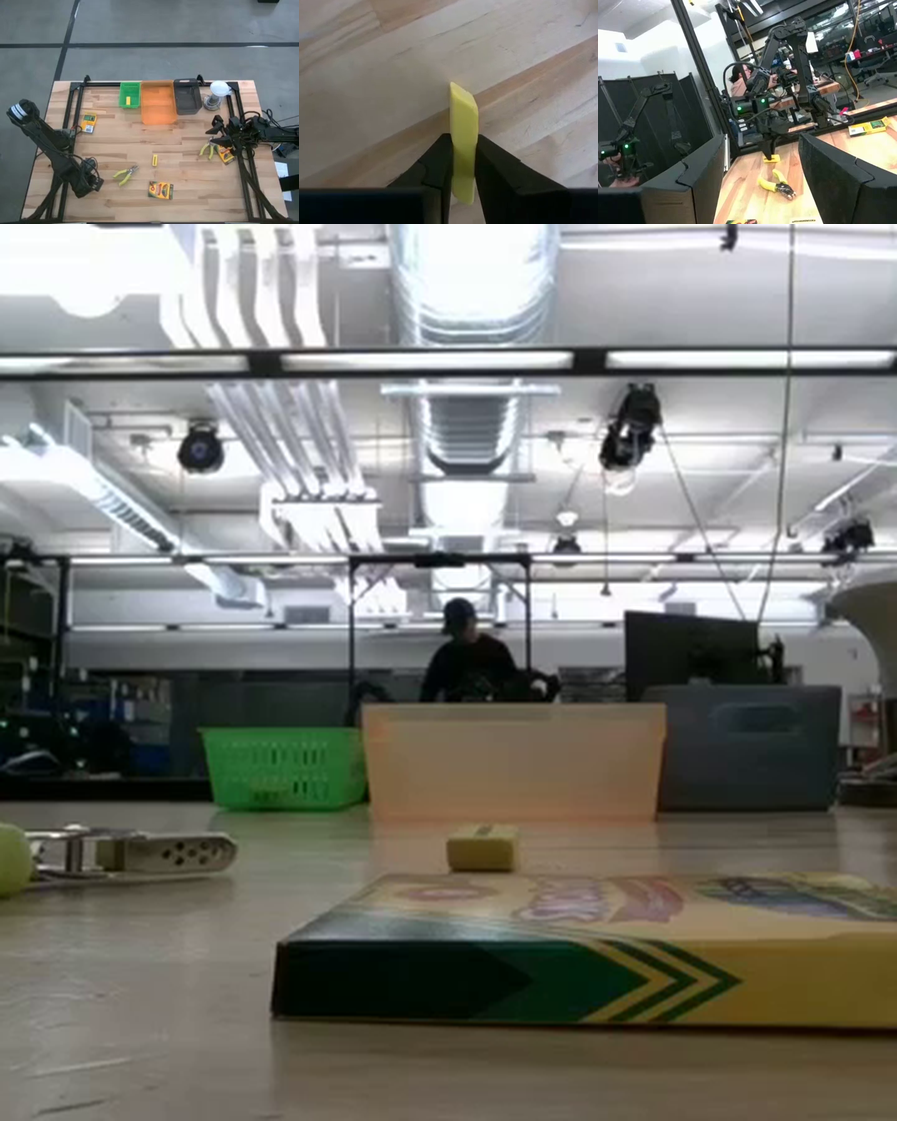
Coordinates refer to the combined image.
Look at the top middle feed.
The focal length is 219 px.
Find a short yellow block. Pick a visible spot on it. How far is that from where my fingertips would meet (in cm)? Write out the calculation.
Where the fingertips would meet: pixel (462, 143), depth ~ 11.0 cm
Short yellow block: pixel (464, 139), depth ~ 9.2 cm
Ahead = object depth - fingertip depth = 9.2 - 11.0 = -1.8 cm
Right of the fingertips ~ -0.1 cm
Down from the fingertips ~ -0.4 cm
Distance = sqrt(ahead**2 + right**2 + down**2) = sqrt((-1.8)**2 + (-0.1)**2 + (-0.4)**2) = 1.8 cm
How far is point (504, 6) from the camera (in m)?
0.10
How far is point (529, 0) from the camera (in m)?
0.10
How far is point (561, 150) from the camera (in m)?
0.15
